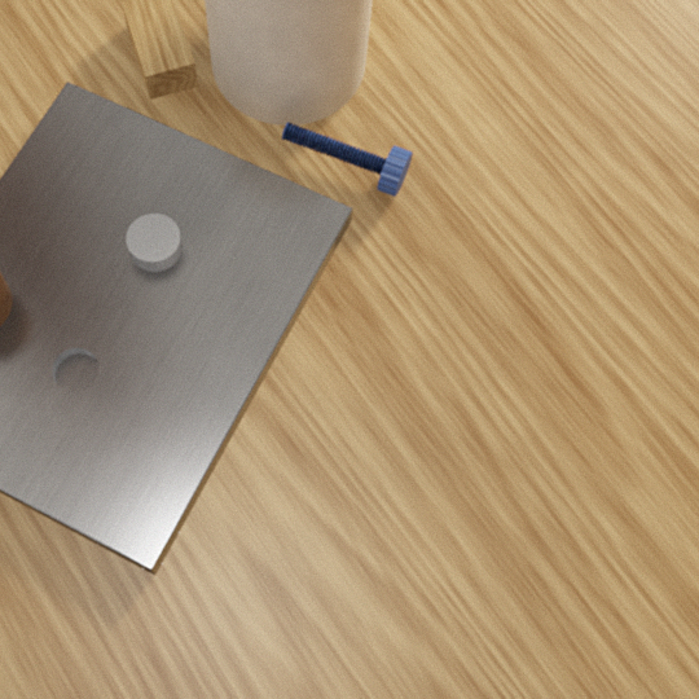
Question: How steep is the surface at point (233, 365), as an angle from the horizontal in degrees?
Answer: 0

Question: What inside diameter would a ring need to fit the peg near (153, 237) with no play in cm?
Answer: 2.1

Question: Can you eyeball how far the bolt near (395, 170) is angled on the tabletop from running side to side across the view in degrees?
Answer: 22

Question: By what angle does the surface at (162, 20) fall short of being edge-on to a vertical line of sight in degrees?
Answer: 90

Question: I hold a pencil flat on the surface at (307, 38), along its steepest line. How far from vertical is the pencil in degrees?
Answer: 0

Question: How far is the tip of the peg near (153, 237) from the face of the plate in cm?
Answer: 0.9

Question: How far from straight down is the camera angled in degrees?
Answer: 22

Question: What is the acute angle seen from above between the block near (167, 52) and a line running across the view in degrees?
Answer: 71

